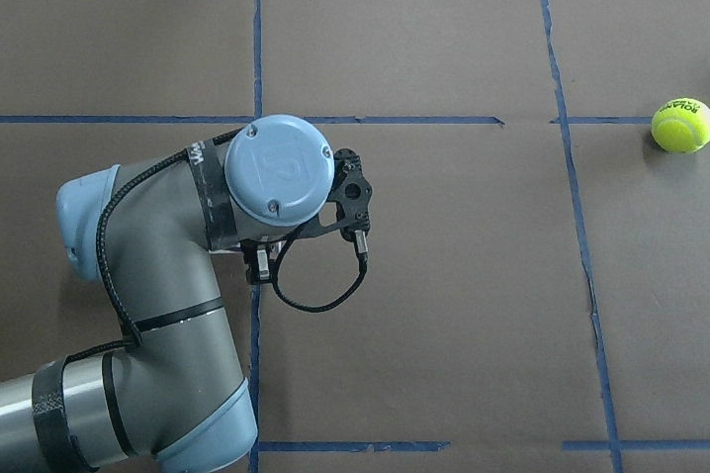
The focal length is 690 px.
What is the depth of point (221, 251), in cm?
50.7
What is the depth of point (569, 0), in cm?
96.9
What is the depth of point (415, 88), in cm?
91.6
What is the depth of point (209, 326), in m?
0.488
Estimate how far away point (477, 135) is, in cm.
89.3
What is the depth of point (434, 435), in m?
0.760
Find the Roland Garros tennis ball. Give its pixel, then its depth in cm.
(679, 125), 83.6 cm
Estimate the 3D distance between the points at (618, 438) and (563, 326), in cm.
13.1
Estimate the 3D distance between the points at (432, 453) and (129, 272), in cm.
45.6
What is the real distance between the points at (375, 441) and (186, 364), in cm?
36.6
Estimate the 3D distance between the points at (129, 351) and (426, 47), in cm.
62.9
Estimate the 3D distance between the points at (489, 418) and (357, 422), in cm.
14.7
